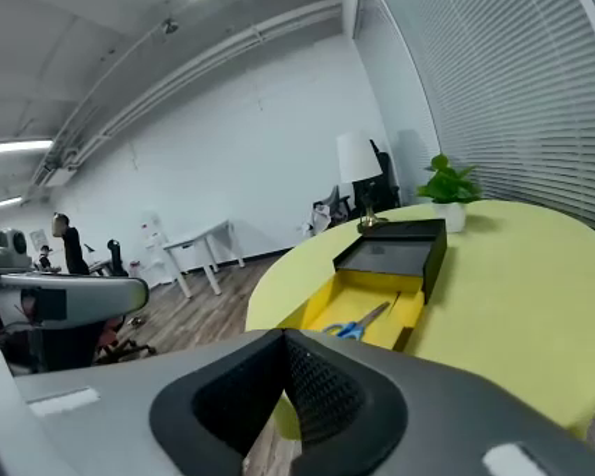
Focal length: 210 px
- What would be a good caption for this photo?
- A robot gripper faces a round table holding an open box, a lamp and a potted plant in an office.
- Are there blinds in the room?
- Yes, there are blinds on the right side.
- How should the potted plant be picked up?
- Hold it by its white pot and keep it upright, without pulling on the leaves.
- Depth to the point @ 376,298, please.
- Roughly 42 cm
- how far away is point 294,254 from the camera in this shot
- Roughly 82 cm
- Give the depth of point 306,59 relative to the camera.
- Roughly 212 cm
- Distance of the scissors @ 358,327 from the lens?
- Roughly 35 cm
